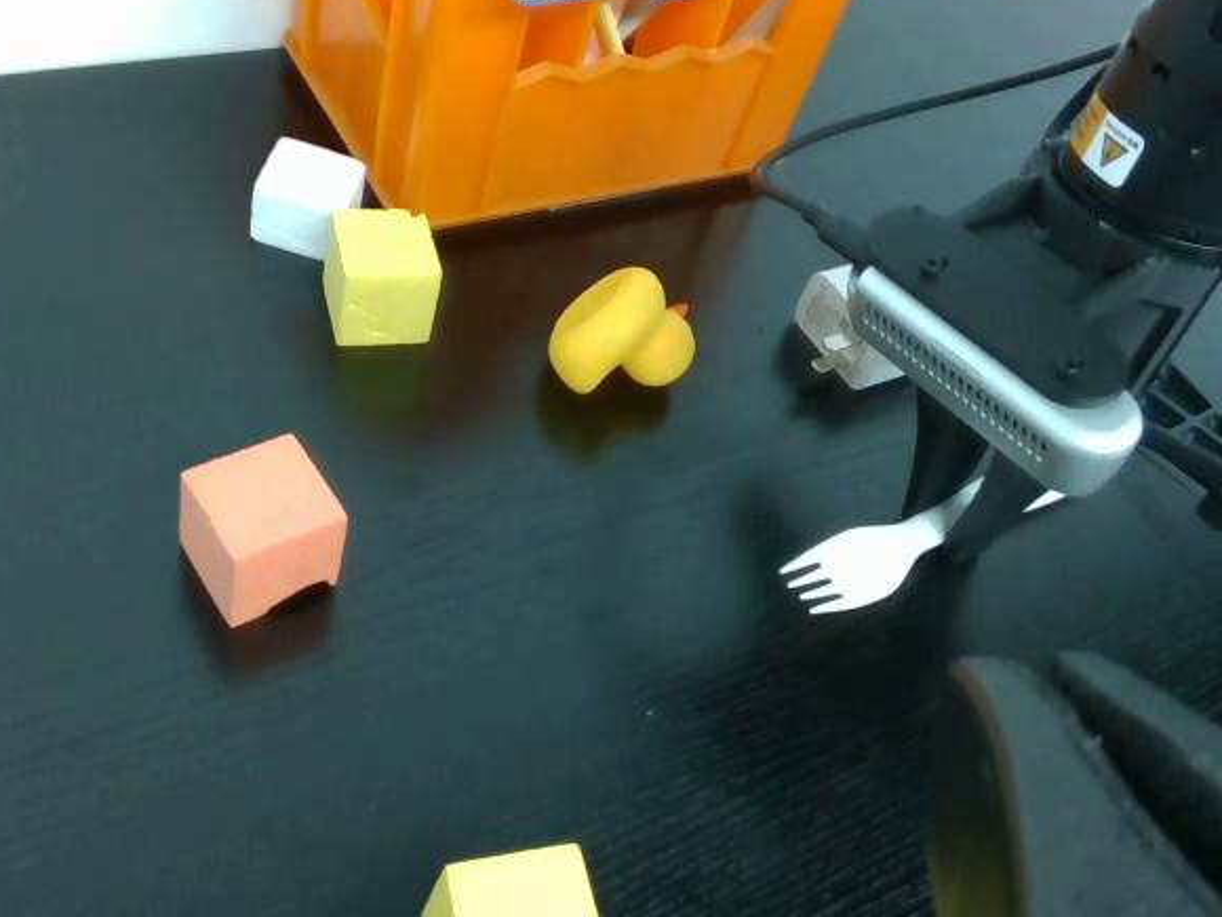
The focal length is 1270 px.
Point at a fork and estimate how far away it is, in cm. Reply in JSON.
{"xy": [864, 563], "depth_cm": 44.3}
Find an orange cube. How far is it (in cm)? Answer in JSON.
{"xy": [260, 515], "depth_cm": 37.1}
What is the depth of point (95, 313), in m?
0.457
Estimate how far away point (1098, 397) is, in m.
0.324
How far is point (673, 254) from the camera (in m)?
0.547
